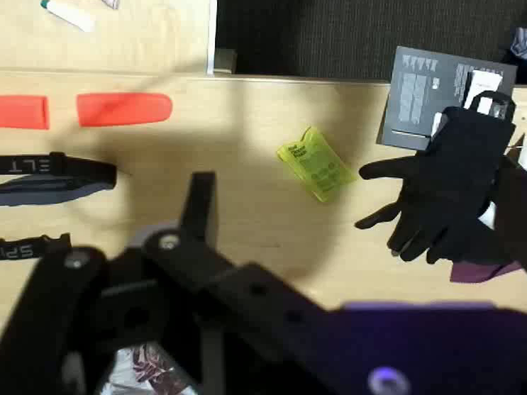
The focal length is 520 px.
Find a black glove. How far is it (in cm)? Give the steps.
Location: (447, 174)
Edge pixels: (432, 263), (436, 135)
Span in pixels = √((436 - 432)² + (263 - 135)²) = 128 px
Physical span ≈ 16.9 cm
Distance = focal length · physical span / span in pixels = 520 · 16.9 / 128 = 68.7 cm
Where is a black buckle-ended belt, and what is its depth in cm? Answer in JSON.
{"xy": [63, 179], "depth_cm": 67.8}
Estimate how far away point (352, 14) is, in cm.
140.2
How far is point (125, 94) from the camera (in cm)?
65.1
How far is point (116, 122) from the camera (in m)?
0.662
